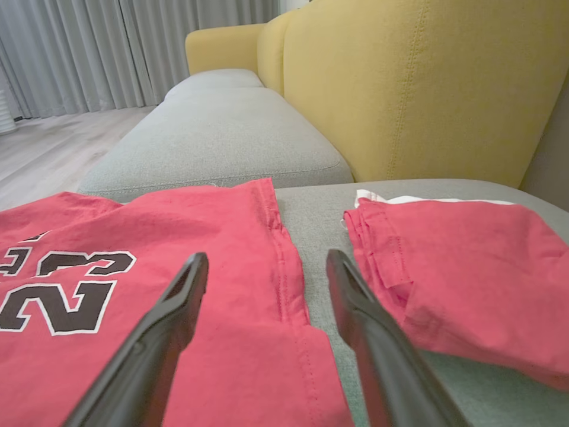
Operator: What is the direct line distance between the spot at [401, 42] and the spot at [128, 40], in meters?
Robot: Estimated: 3.471 meters.
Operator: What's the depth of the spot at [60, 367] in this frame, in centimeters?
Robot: About 15.0 centimeters from the camera.
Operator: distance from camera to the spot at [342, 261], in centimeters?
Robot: Somewhere near 9.9 centimeters.
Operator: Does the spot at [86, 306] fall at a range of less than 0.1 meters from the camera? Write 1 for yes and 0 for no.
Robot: 0
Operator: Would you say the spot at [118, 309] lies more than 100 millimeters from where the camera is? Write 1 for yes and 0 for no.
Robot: 1
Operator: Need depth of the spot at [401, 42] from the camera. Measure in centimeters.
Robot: The depth is 47.2 centimeters.
